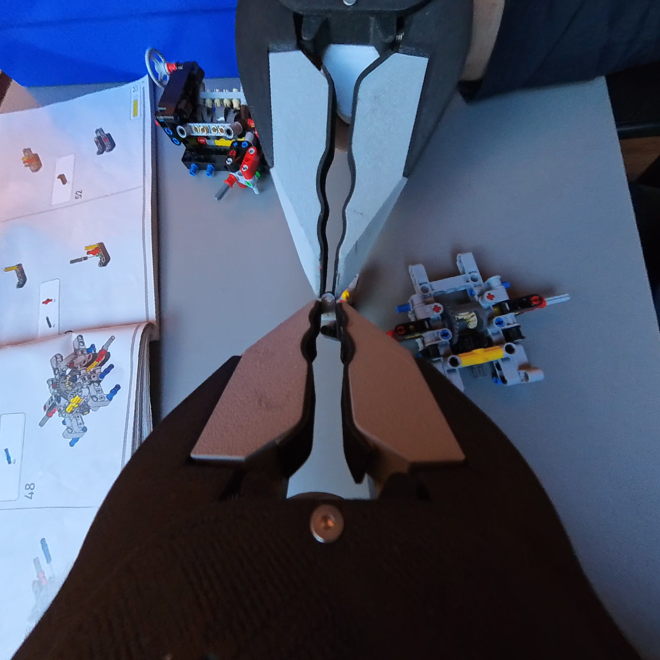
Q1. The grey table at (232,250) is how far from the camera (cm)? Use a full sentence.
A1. Looking through the camera, the grey table at (232,250) is about 22.1 cm away.

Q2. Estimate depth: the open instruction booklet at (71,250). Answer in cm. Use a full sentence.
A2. Measured from the camera, the open instruction booklet at (71,250) is 23.2 cm away.

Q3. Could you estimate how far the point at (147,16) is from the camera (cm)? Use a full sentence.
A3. The depth of the point at (147,16) is 22.4 cm.

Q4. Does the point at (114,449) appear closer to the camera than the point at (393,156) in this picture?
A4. no

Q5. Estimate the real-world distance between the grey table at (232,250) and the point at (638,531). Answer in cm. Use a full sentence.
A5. The straight-line distance between the grey table at (232,250) and the point at (638,531) is 30.6 cm.

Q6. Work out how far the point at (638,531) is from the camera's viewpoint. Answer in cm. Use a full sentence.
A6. From the viewpoint of this photo, the point at (638,531) is 14.8 cm away.

